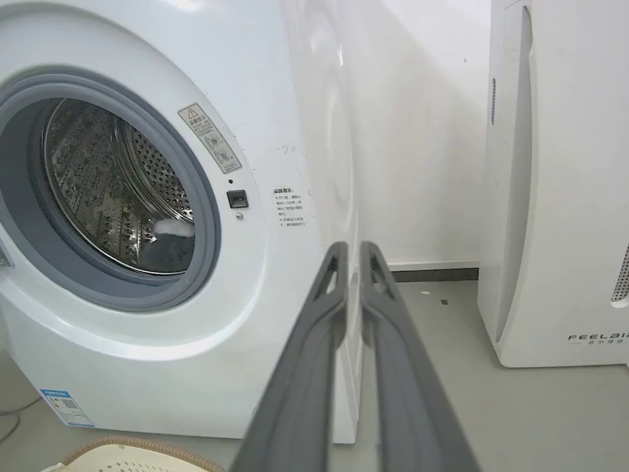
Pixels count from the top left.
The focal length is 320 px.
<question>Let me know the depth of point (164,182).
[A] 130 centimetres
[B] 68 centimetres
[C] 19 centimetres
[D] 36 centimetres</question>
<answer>[B] 68 centimetres</answer>
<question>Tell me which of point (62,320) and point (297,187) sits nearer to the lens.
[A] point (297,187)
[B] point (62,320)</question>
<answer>[A] point (297,187)</answer>
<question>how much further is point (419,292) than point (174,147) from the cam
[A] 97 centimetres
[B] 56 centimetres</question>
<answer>[B] 56 centimetres</answer>
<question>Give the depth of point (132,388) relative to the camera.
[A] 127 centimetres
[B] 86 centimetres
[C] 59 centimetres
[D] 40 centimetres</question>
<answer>[C] 59 centimetres</answer>
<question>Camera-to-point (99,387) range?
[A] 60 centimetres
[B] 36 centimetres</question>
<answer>[A] 60 centimetres</answer>
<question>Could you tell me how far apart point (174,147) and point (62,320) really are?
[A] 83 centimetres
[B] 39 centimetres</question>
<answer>[B] 39 centimetres</answer>
